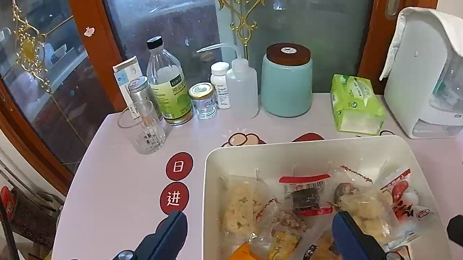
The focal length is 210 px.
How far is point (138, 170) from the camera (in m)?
0.38
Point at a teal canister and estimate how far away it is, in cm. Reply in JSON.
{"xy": [286, 82], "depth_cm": 37.6}
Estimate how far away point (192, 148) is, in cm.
40.7
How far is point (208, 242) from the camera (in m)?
0.22
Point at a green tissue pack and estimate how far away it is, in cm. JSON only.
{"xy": [356, 104], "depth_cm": 36.9}
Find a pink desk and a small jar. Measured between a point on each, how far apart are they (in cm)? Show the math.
Pink desk: pixel (122, 185), depth ≈ 35.6 cm
Small jar: pixel (202, 99), depth ≈ 41.4 cm
Gap in the image plane ≈ 23.8 cm
Depth gap = 41.4 - 35.6 = 5.8 cm
Distance = √(gap in the image plane² + depth gap²) = √(23.8² + 5.8²) = 24.5 cm
